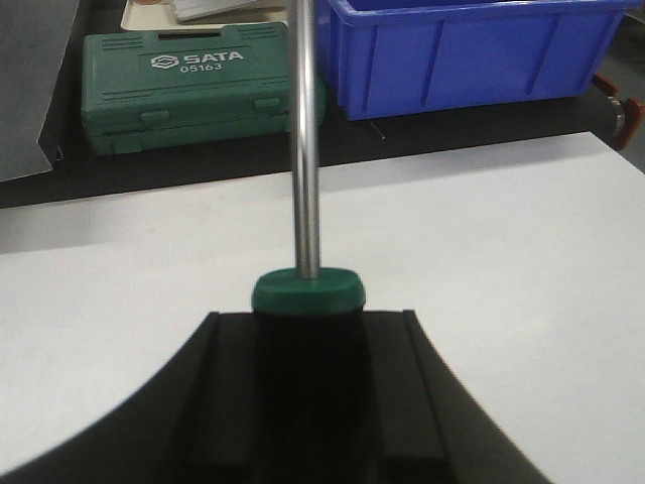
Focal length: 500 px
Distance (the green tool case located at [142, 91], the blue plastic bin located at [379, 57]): 33.7 cm.
